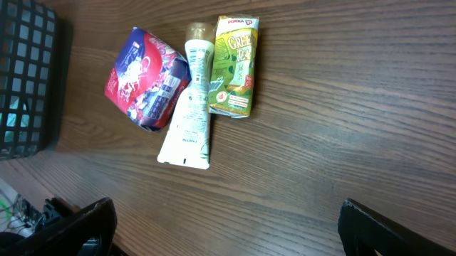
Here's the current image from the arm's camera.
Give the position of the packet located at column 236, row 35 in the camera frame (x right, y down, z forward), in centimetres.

(1.4, -11.7, 29.4)

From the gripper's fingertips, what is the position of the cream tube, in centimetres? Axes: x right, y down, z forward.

(-6.1, 0.2, 24.6)

